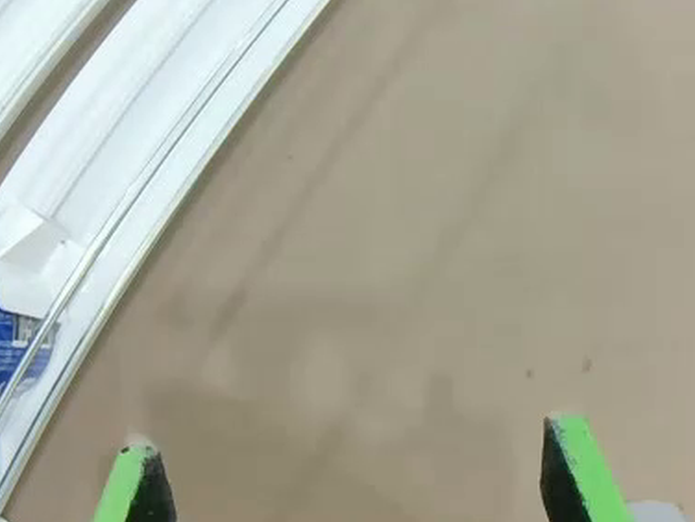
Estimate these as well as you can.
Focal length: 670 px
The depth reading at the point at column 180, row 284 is 24.6 centimetres.
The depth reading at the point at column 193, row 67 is 25.1 centimetres.
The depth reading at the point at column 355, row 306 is 25.3 centimetres.
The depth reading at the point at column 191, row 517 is 23.5 centimetres.
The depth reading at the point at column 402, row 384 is 25.1 centimetres.
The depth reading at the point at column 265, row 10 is 25.8 centimetres.
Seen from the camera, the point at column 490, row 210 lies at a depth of 26.6 centimetres.
